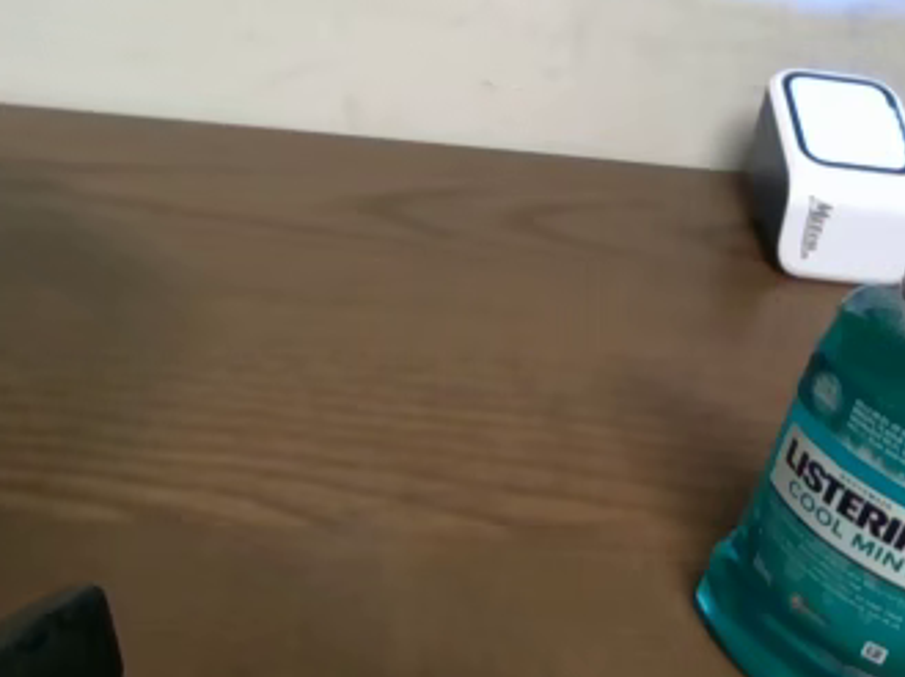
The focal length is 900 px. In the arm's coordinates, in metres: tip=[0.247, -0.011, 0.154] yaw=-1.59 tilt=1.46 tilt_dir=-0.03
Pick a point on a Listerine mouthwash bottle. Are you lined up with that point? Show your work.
Listerine mouthwash bottle: at (900, 507)
Going straight down, the gripper lands: below the image
Error right in the image ≈ 0.103 m
Error up in the image ≈ 0.105 m
Image right, in the arm's axes = (cos(yaw), sin(yaw)) = (cos(-1.59), sin(-1.59)) = (-0.019, -1.000)
Image up, in the arm's axes = (-sin(yaw), cos(yaw)) = (1.000, -0.019)
Move = error right · image right + error up · image up = 0.103 · (-0.019, -1.000) + 0.105 · (1.000, -0.019) = (0.103, -0.105) m
New position = tip + move = (0.247, -0.011) + (0.103, -0.105) = (0.350, -0.116) m
Length of the move = √(0.103² + (-0.105)²) = 0.147 m
Lined up (within 0.02 m)? 0.147 ≥ 0.02, so no
